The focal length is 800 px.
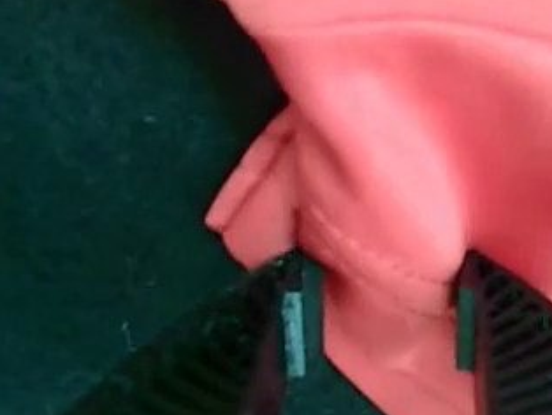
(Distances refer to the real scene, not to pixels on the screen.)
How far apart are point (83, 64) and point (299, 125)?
0.033 metres

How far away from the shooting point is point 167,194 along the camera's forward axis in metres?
0.127

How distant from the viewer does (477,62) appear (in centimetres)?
10.7

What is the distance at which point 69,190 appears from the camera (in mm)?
129

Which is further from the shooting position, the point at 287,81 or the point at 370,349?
the point at 370,349

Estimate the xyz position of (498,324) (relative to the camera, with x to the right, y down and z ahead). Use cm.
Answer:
(3.0, 1.6, 10.7)

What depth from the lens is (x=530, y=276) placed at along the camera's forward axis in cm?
12.4

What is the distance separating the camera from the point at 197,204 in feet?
0.417

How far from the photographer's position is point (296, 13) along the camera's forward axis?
0.101 meters

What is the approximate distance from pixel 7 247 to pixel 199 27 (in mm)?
51

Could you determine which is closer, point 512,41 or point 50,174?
point 512,41

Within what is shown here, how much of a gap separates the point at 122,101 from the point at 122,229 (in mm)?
23

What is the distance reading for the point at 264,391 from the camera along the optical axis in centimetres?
10.7

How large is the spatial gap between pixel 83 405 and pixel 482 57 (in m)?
0.067

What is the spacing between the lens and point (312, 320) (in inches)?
4.94

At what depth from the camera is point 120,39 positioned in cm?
11.4

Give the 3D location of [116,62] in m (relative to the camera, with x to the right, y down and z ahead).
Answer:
(-0.023, -0.021, 0.116)

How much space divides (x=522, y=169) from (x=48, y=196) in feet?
0.241

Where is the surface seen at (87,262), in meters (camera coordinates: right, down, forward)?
(-0.031, 0.009, 0.136)
